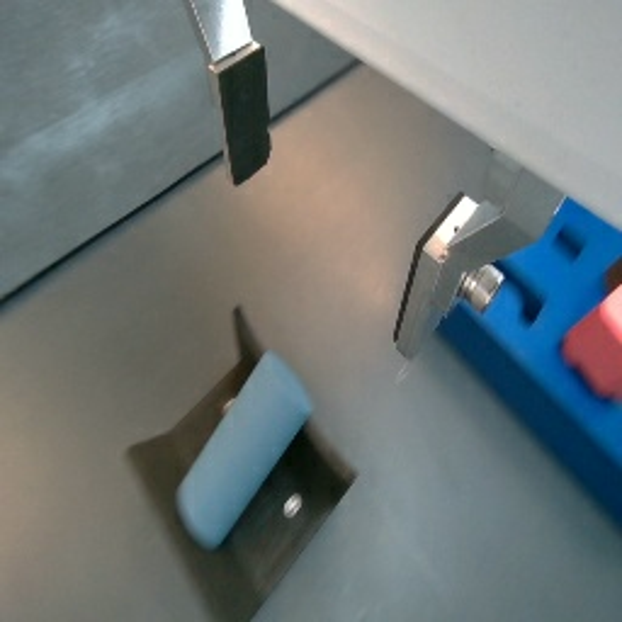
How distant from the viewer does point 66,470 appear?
11.48 inches

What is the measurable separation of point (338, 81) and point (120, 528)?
44.2 cm

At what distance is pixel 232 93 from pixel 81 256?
29.4 cm

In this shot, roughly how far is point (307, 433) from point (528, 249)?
0.244m

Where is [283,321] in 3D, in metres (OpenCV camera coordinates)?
(-0.020, 0.008, 0.354)

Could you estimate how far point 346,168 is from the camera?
1.419 feet

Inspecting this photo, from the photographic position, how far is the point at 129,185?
1.230ft

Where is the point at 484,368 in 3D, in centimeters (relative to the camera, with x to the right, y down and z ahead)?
(16.1, 3.8, 33.7)

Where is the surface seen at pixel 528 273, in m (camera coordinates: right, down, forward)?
(0.200, -0.025, 0.335)

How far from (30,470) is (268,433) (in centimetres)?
19.8

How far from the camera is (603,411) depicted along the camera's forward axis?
291 mm

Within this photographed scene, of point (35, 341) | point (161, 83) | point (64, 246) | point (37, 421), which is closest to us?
point (37, 421)

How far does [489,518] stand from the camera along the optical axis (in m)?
0.303

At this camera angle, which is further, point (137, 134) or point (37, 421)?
point (137, 134)

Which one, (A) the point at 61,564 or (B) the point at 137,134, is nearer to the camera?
(A) the point at 61,564

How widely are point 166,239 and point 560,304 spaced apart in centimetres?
36.6

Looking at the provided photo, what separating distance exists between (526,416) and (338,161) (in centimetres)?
27.3

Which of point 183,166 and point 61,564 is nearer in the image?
point 61,564

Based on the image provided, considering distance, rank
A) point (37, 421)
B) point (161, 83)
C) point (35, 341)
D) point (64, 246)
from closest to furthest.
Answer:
point (37, 421)
point (35, 341)
point (64, 246)
point (161, 83)

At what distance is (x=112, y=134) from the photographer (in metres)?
0.363

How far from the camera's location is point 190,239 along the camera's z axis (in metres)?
0.380

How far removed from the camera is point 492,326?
312 millimetres

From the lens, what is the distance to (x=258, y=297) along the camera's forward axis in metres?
0.362
